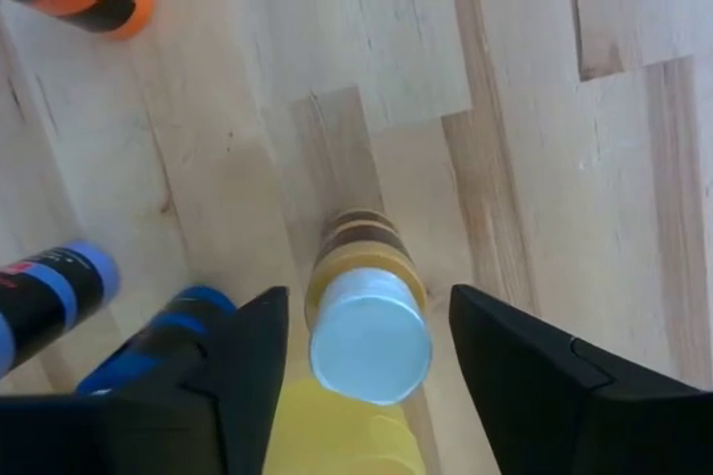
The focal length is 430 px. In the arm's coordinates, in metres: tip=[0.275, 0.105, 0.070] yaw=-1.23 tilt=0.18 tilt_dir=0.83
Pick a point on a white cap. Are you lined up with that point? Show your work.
White cap: pixel (367, 345)
Where the gripper would land: (380, 307)
Gap right in the picture ≈ -0.003 m
Gap up in the picture ≈ 0.000 m
Picture right, in the arm's axes = (cos(yaw), sin(yaw)) = (cos(-1.23), sin(-1.23)) = (0.334, -0.942)
Picture up, in the arm's axes = (-sin(yaw), cos(yaw)) = (0.942, 0.334)
Move = gap right × picture right + gap up × picture up = -0.003 × (0.334, -0.942) + 0.000 × (0.942, 0.334) = (-0.001, 0.003) m
New position = tip + move = (0.275, 0.105) + (-0.001, 0.003) = (0.274, 0.108) m
Distance to move = √((-0.001)² + 0.003²) = 0.003 m
Lined up (within 0.02 m)? 0.003 < 0.02, so yes
